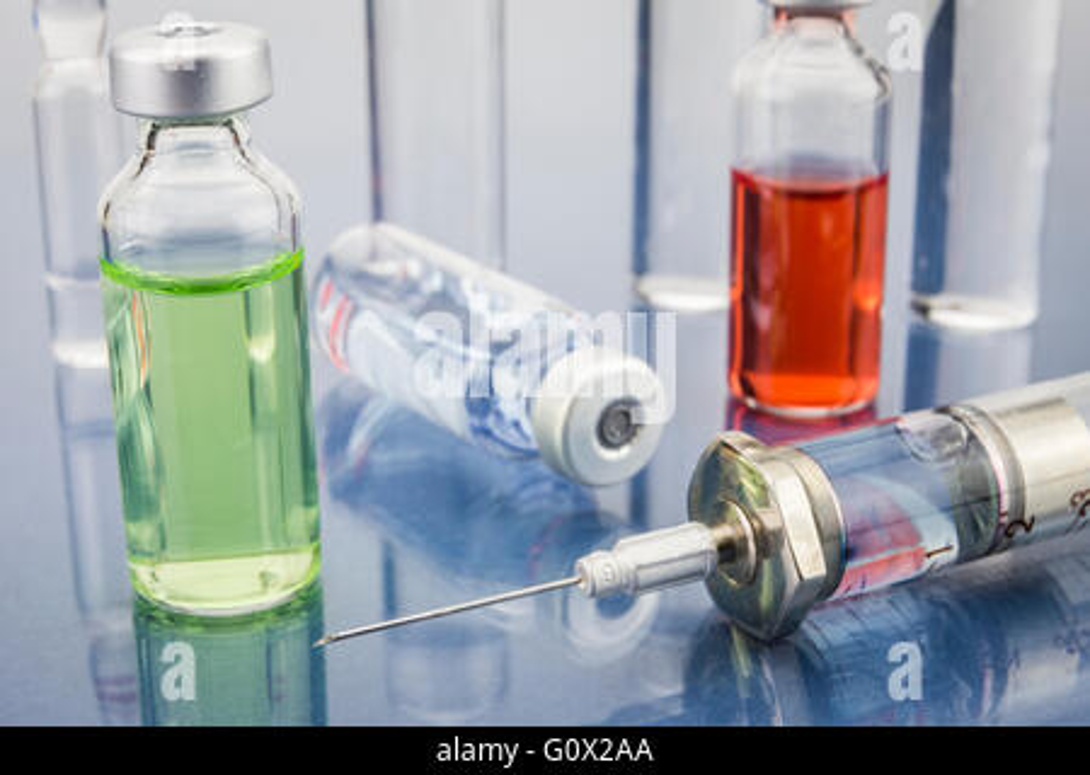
the syringe needle depth estimate - 10 inches.
the silver metal cap at x=190, y=69 to the glass vial with green liquid at x=207, y=328 dist - 1 inch.
object length the syringe needle - 1 inch.
distance camera to the glass vial with green liquid at x=207, y=328 - 10 inches.
the glass vial with green liquid at x=207, y=328 end-to-end length - 2 inches.
